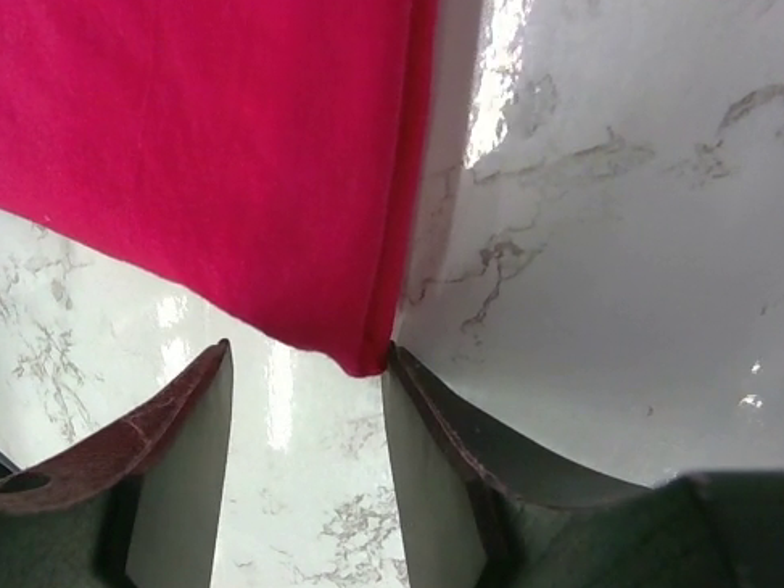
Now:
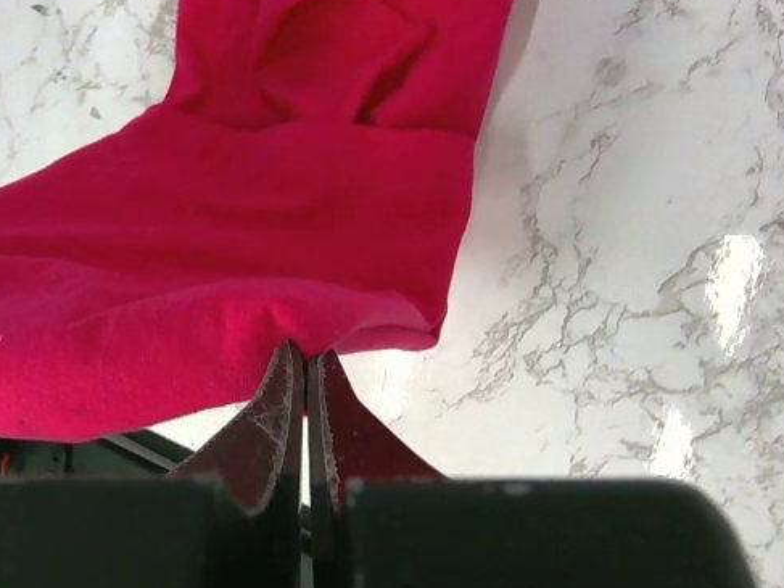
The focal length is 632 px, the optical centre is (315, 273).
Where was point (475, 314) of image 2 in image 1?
[318, 482]
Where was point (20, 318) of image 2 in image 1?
out of view
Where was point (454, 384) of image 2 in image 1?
[306, 555]
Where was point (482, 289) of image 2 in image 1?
[321, 450]
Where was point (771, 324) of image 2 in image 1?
out of view
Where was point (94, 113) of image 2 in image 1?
out of view
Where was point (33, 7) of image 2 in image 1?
out of view
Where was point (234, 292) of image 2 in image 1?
moved
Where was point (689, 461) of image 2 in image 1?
out of view
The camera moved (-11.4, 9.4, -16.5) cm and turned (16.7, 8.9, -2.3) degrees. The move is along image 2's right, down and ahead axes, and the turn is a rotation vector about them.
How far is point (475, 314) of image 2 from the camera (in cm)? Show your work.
Same point in image 1: (318, 482)
Lens distortion: small
Without the rotation = (318, 482) rotated by (-16.7, -8.9, 2.3) degrees = (197, 718)
Shift in y = 718 − 314 = 404 px
Pixels from centre = 718 − 273 = 445 px
Depth = (focal length × move down − pixels from centre × move ahead) ÷ shift = (632 × 9.4 − 445 × (-16.5)) ÷ 404 = (5940.8 − (-7342.5)) ÷ 404 = 13283.3 ÷ 404 = 32.9 cm
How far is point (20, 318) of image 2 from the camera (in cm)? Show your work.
Same point in image 1: out of view, so can't triangulate
Depth ≈ 18.0 cm
